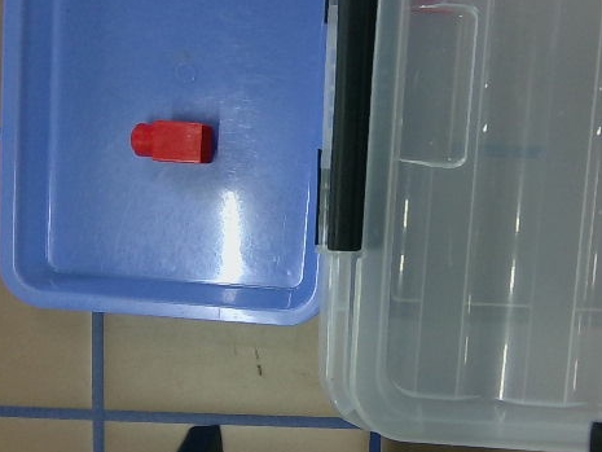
- Vertical offset of the lid seen at column 150, row 12 w.r.t. gripper axis, gripper frame.
1) up 18.6 cm
2) down 18.6 cm
- 1
- Looking at the gripper, is the lid seen at column 150, row 12 off to its left or its right?
1) left
2) right
- 1
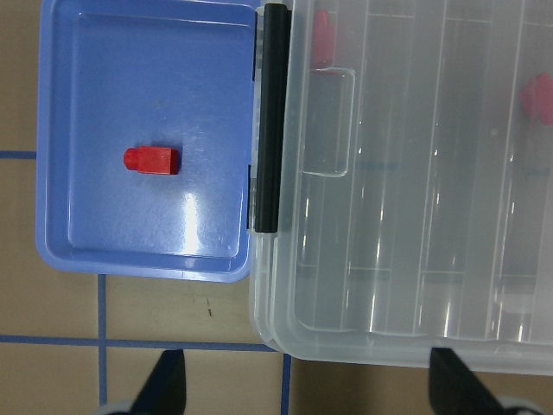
- Vertical offset of the lid seen at column 139, row 73 w.r.t. gripper axis, gripper frame.
1) up 18.6 cm
2) down 18.6 cm
- 1
- Looking at the gripper, is the lid seen at column 139, row 73 off to its left or its right?
1) right
2) left
- 2
